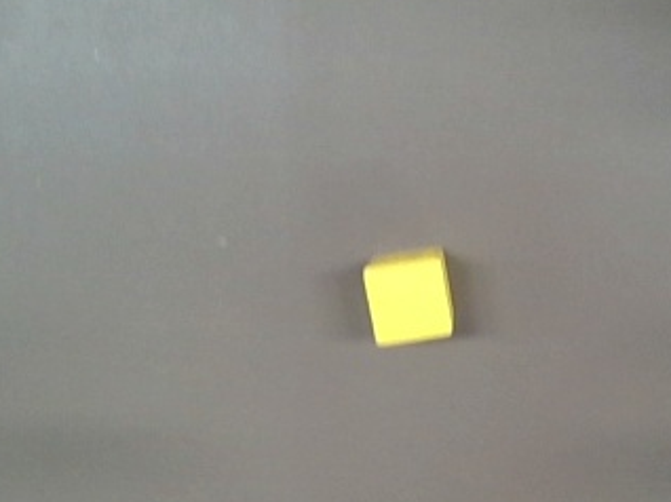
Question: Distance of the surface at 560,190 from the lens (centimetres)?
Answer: Relative to the camera, the surface at 560,190 sits at a depth of 53.5 cm.

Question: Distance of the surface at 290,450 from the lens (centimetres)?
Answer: Relative to the camera, the surface at 290,450 sits at a depth of 59.3 cm.

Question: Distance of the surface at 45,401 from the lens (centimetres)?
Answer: Relative to the camera, the surface at 45,401 sits at a depth of 61.8 cm.

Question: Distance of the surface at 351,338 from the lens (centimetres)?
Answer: Relative to the camera, the surface at 351,338 sits at a depth of 57.3 cm.

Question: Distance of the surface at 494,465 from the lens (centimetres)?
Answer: Relative to the camera, the surface at 494,465 sits at a depth of 57.0 cm.

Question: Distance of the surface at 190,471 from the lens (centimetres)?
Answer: Relative to the camera, the surface at 190,471 sits at a depth of 60.8 cm.

